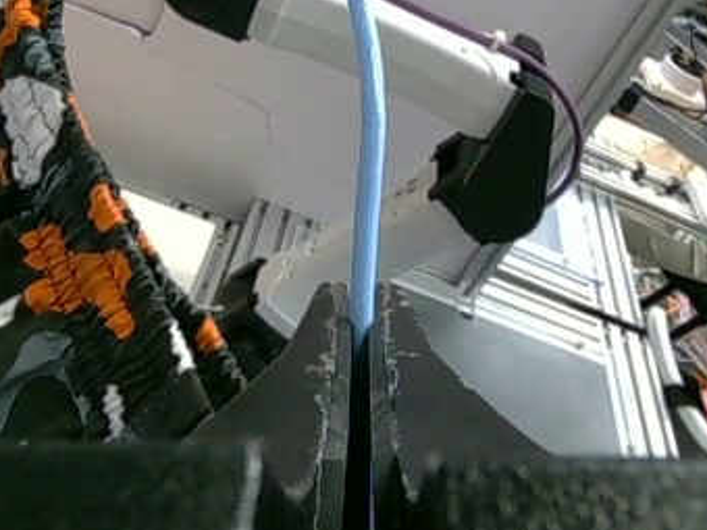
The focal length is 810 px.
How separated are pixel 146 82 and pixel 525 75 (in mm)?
554

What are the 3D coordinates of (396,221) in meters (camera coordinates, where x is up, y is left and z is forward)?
(0.036, -0.033, 0.632)

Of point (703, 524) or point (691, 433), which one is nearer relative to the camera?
point (703, 524)

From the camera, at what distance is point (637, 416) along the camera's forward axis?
1030mm

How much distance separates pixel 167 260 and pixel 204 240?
63 mm

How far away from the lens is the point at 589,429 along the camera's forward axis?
979 millimetres

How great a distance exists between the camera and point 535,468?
3.4cm

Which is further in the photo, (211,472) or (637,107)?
(637,107)

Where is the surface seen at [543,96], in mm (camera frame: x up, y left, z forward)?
(113, -127, 529)

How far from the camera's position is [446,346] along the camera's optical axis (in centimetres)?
98.5

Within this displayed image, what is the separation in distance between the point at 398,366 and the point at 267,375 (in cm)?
1.6

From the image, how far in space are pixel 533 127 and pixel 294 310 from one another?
0.267 m

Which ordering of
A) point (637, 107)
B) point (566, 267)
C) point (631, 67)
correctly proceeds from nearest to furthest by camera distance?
point (631, 67) < point (637, 107) < point (566, 267)

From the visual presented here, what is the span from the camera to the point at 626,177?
149.3 cm

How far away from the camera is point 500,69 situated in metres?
0.517

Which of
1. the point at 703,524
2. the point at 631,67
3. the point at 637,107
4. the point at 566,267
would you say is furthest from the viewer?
the point at 566,267

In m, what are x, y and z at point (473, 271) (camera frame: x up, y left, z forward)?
(-0.006, -0.155, 1.053)

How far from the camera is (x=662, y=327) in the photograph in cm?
118.4

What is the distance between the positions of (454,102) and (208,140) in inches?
20.57

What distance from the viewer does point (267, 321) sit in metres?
0.689

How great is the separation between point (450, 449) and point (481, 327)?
974 millimetres

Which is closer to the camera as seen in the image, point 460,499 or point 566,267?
point 460,499

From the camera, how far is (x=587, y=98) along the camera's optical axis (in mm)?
873
